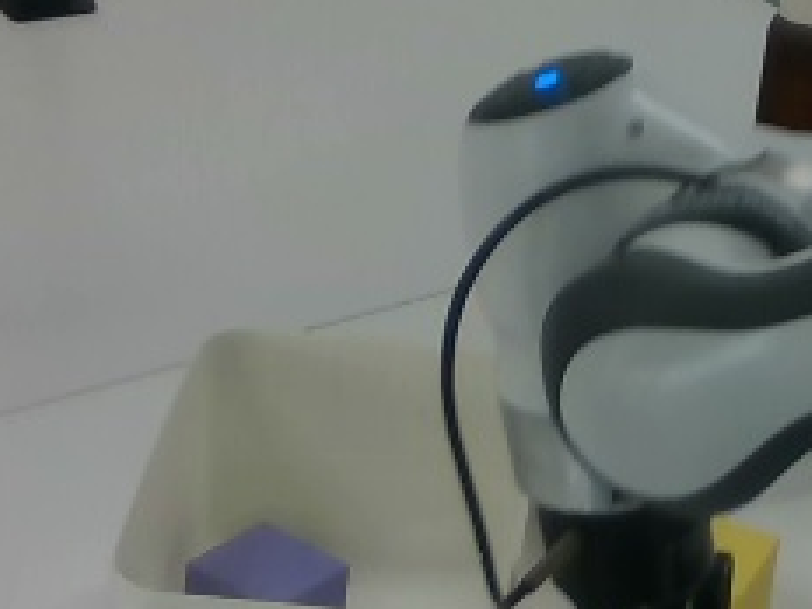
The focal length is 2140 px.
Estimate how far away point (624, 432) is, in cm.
72.7
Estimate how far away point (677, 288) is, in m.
0.713
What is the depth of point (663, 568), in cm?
90.1
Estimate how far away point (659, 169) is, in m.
0.806
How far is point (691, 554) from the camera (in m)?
0.909
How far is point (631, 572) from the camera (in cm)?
89.8
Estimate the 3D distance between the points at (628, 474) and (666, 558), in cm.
16.8
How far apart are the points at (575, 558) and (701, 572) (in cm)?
5.6
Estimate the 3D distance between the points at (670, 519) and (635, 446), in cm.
16.9
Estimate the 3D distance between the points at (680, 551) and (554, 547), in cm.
5.4
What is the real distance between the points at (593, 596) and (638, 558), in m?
0.029
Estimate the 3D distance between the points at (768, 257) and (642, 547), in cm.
19.2
